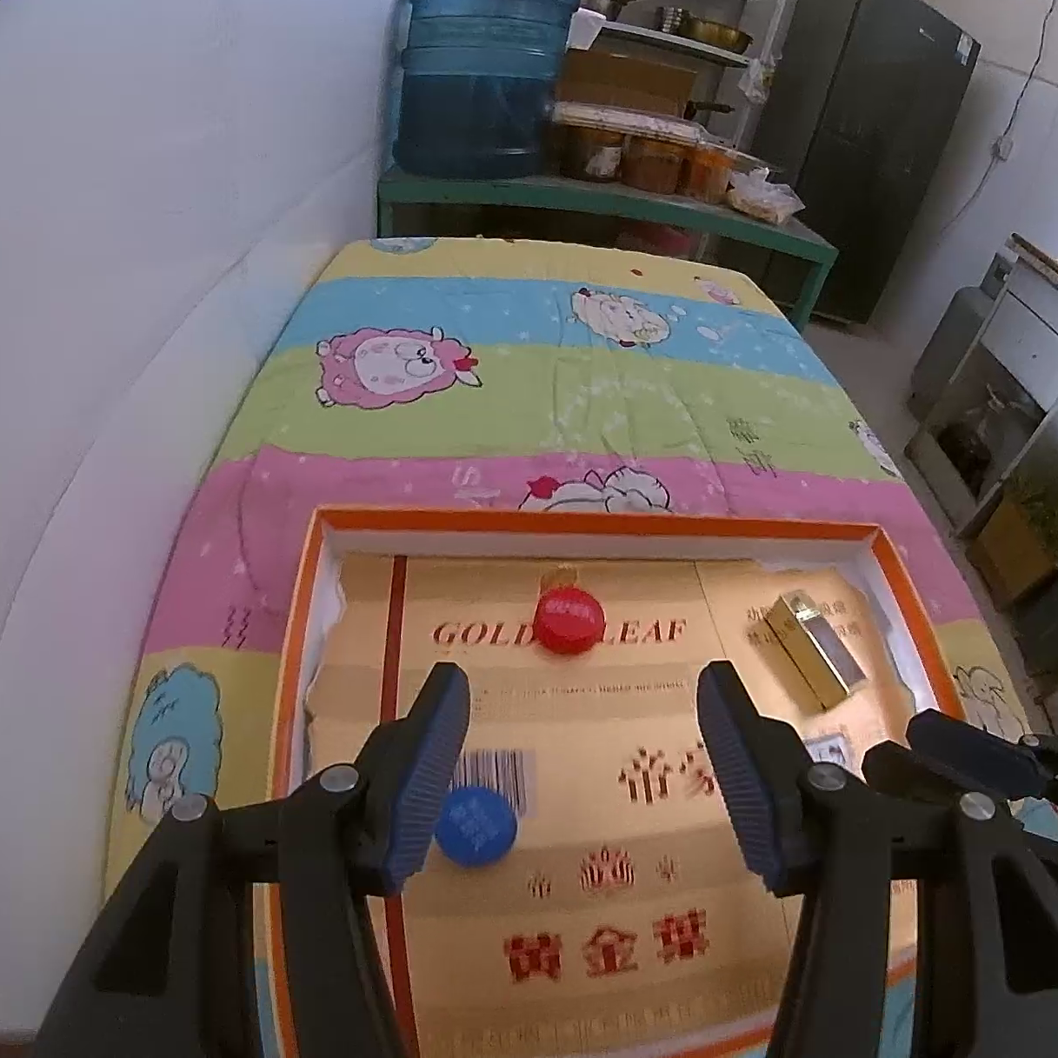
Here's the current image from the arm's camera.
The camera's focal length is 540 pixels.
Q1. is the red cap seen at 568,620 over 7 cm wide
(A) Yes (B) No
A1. (B) No

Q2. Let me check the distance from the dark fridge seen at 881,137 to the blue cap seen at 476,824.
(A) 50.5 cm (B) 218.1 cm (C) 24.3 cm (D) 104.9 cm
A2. (B) 218.1 cm

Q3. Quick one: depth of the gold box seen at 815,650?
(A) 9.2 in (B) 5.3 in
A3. (A) 9.2 in

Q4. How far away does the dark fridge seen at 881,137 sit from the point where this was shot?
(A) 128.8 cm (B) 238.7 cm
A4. (A) 128.8 cm

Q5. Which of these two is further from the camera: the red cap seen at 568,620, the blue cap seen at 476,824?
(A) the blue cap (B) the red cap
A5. (B) the red cap

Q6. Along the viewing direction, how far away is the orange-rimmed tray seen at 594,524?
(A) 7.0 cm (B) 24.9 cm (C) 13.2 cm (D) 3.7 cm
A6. (B) 24.9 cm

